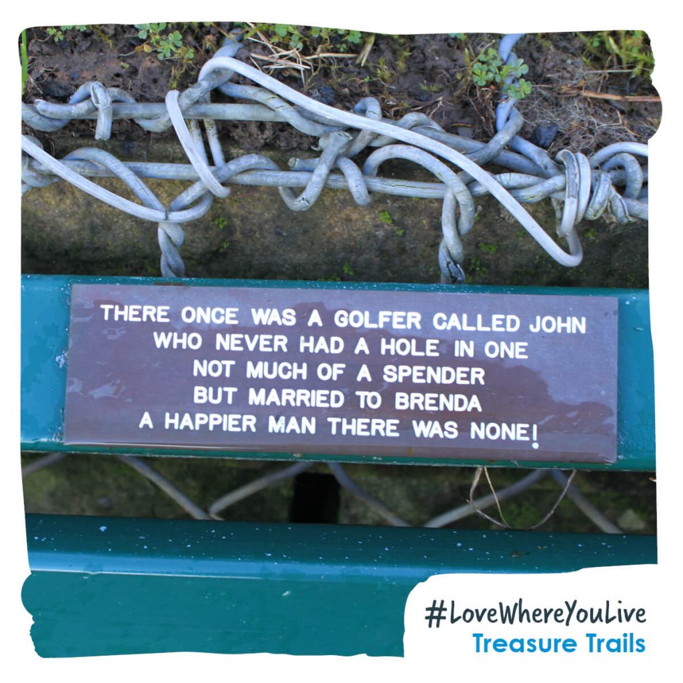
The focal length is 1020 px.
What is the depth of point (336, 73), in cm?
40.4
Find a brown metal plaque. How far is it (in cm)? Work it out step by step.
Pixel: (343, 371)
Endpoints: (68, 363), (613, 379)
Apparent size = √((613 - 68)² + (379 - 363)²) = 545 px
Actual size ≈ 20.0 cm
Distance from the camera = focal length · actual size / apparent size = 1020 · 20.0 / 545 = 37.4 cm
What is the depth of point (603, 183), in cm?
37.7
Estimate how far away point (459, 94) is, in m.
0.405
